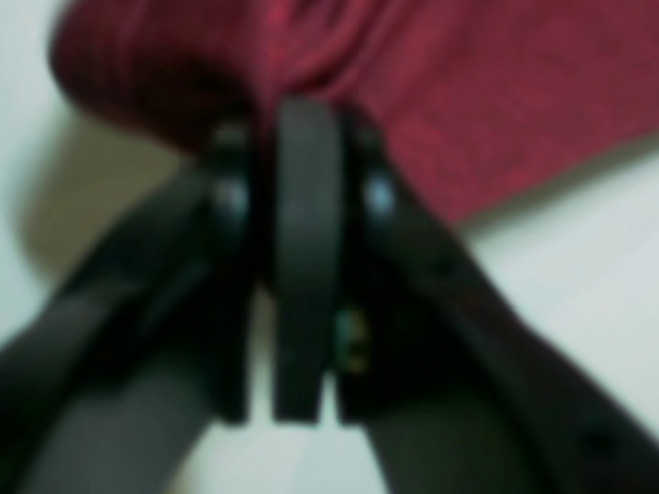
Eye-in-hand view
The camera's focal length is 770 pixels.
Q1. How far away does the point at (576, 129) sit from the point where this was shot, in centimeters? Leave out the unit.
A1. 19.4

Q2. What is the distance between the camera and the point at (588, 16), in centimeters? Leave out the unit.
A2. 19.1

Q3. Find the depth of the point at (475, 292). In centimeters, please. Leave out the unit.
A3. 8.4

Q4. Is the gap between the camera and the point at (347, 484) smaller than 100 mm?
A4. no

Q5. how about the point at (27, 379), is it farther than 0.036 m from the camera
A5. yes

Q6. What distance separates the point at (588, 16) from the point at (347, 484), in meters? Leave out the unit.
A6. 0.134

